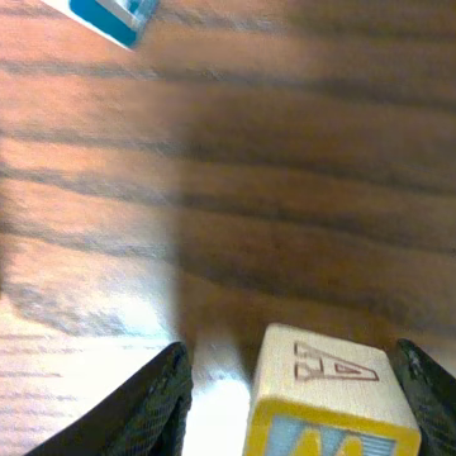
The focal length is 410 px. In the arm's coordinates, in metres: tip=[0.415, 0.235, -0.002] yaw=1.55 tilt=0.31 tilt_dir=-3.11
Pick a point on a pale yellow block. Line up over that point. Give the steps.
Pale yellow block: at (328, 397)
Spot straight below the gripper: (282, 377)
Error right in the image ≈ 0.009 m
Error up in the image ≈ 0.004 m
Image right, in the arm's axes = (cos(yaw), sin(yaw)) = (cos(1.55), sin(1.55)) = (0.021, 1.000)
Image up, in the arm's axes = (-sin(yaw), cos(yaw)) = (-1.000, 0.021)
Move = error right × image right + error up × image up = 0.009 × (0.021, 1.000) + 0.004 × (-1.000, 0.021) = (-0.004, 0.009) m
New position = tip + move = (0.415, 0.235) + (-0.004, 0.009) = (0.411, 0.244) m
Distance to move = √((-0.004)² + 0.009²) = 0.010 m
Lined up before moving (within 0.02 m)? 0.010 < 0.02, so yes
